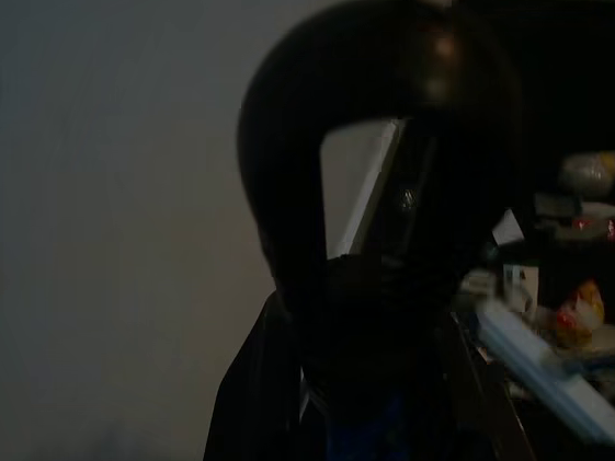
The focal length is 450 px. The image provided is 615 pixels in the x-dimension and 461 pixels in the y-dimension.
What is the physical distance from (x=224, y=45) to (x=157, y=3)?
0.231ft

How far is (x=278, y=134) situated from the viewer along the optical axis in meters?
0.056

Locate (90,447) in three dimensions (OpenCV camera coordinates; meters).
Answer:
(-0.145, 0.145, 0.296)

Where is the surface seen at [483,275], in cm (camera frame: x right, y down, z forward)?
(29.2, 7.5, 72.3)

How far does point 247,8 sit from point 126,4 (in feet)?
0.396

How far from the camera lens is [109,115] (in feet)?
0.808

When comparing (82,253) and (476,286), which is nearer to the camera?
(82,253)

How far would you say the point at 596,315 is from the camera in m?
0.630

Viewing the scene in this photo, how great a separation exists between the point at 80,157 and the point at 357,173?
528 millimetres

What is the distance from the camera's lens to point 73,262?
0.823 feet

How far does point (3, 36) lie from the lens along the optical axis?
0.615ft

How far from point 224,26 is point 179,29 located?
4.8 cm

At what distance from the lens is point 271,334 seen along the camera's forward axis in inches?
3.08

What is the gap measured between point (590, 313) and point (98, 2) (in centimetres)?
69.8

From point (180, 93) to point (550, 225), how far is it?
67.0 centimetres

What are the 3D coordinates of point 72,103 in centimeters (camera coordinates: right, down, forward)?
(-12.0, -6.5, 22.5)

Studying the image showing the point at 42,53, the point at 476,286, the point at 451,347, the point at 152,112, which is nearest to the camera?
the point at 451,347

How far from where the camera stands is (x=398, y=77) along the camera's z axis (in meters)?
0.054

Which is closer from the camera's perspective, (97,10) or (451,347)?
(451,347)

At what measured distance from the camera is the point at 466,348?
3.15 inches

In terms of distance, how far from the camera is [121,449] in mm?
321

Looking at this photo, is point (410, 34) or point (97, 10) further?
point (97, 10)

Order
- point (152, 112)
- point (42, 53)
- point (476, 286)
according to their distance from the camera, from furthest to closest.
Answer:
point (476, 286), point (152, 112), point (42, 53)
